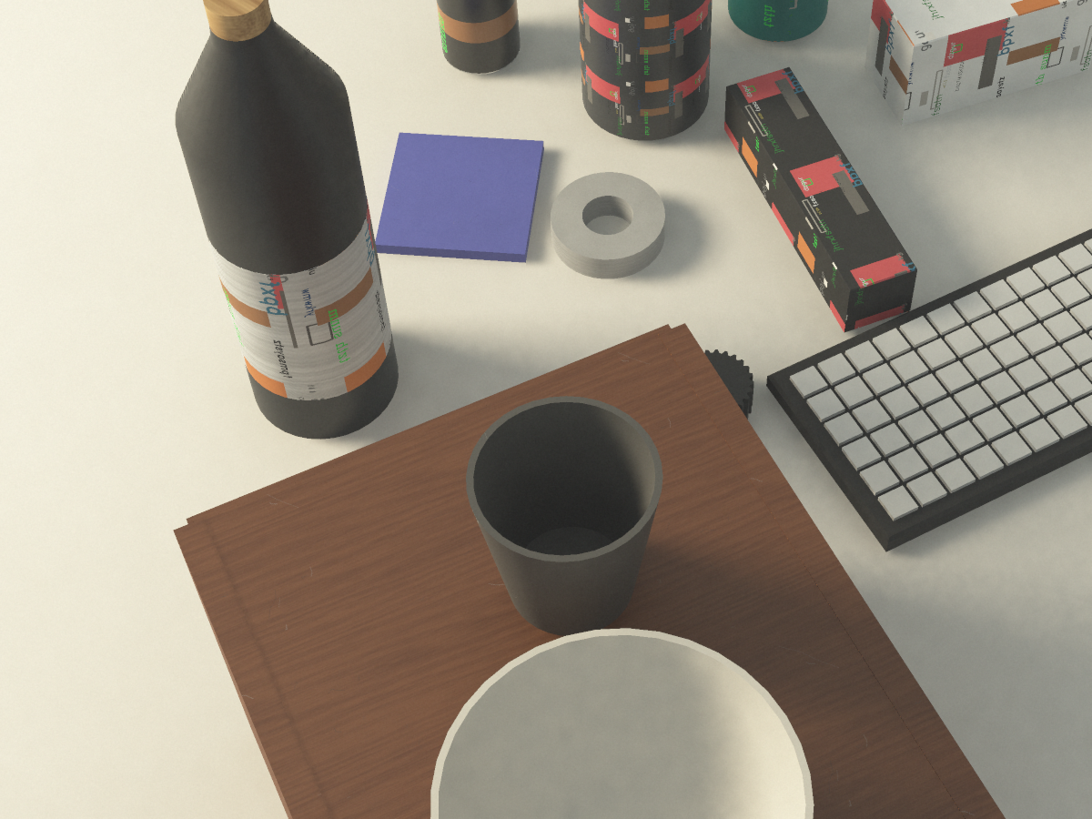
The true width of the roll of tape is 7 centimeters.
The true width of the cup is 8 centimeters.
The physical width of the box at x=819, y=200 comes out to 6 centimeters.
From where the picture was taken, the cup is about 84 centimeters away.
